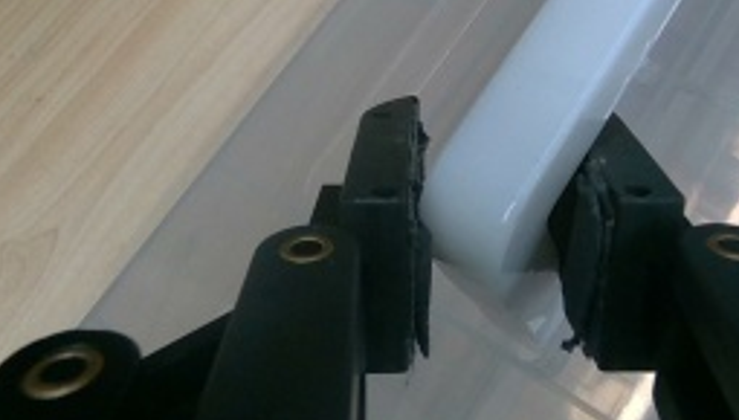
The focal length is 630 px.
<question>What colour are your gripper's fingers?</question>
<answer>Black</answer>
<question>Which sits in front relative to the camera, point column 392, row 111 or the spot near column 610, row 30?</question>
<answer>spot near column 610, row 30</answer>
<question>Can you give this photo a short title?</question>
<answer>Gripper around a smooth white object</answer>
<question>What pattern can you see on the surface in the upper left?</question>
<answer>It has a pale wood grain pattern with streaks running diagonally.</answer>
